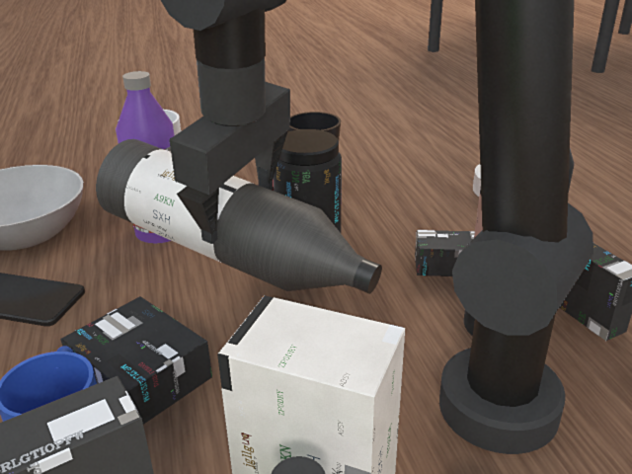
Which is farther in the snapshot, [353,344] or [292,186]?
[292,186]

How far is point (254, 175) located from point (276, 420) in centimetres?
63.0

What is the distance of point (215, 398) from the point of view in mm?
581

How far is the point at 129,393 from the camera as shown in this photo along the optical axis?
53.0 centimetres

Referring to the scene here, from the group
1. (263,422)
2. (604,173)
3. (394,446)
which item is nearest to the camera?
(263,422)

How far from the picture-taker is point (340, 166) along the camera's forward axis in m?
0.710

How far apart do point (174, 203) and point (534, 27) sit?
38.8cm

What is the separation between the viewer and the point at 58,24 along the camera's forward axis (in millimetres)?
1890

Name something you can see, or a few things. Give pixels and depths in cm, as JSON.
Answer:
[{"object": "box", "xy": [144, 355], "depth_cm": 56.5}]

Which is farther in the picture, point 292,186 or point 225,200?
point 292,186

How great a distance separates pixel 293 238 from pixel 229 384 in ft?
0.745

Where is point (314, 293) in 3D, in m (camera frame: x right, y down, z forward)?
(-0.002, 0.063, 0.716)

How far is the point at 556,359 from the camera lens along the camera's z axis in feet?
2.024

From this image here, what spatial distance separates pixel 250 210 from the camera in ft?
2.025

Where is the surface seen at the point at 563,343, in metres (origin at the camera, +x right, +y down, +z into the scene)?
(0.245, 0.105, 0.638)

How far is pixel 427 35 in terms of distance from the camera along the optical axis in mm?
1704

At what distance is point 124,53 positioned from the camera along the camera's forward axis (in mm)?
1595

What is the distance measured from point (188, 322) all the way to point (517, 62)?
0.431 meters
